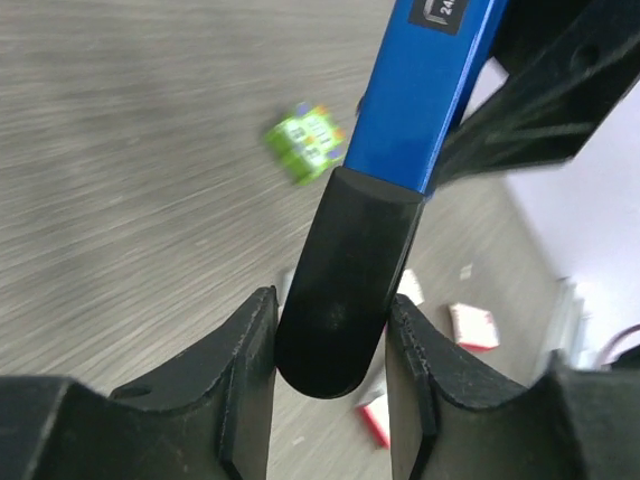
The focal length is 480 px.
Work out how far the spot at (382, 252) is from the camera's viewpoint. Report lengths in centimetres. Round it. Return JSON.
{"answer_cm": 12}
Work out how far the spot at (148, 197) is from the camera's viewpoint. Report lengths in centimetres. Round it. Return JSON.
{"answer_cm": 28}
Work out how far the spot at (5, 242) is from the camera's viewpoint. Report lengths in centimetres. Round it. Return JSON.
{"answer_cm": 22}
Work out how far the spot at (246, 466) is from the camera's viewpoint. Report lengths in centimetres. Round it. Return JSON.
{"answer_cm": 9}
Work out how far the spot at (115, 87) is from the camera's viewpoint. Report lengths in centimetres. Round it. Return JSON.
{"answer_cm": 29}
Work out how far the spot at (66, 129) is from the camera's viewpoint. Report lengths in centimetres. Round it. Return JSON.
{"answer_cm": 26}
